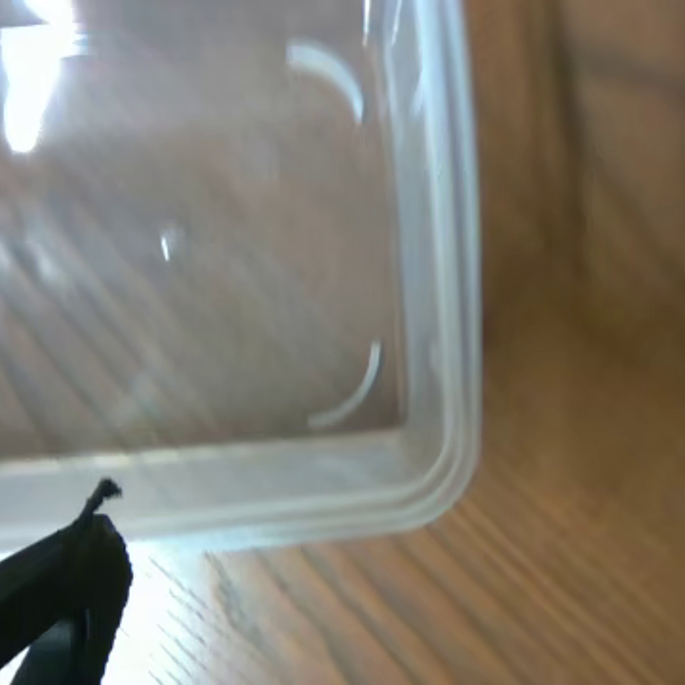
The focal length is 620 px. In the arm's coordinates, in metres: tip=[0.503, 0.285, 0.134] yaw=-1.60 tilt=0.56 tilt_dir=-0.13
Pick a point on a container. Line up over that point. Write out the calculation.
Container: pixel (145, 189)
Where the gripper would land: (393, 478)
Error right in the image ≈ -0.097 m
Error up in the image ≈ 0.109 m
Image right, in the arm's axes = (cos(yaw), sin(yaw)) = (cos(-1.60), sin(-1.60)) = (-0.029, -1.000)
Image up, in the arm's axes = (-sin(yaw), cos(yaw)) = (1.000, -0.029)
Move = error right × image right + error up × image up = -0.097 × (-0.029, -1.000) + 0.109 × (1.000, -0.029) = (0.112, 0.094) m
Target = tip + move = (0.503, 0.285) + (0.112, 0.094) = (0.615, 0.379) m
Distance to move = √(0.112² + 0.094²) = 0.146 m
Lined up to begin with (within 0.02 m)? 0.146 ≥ 0.02, so no
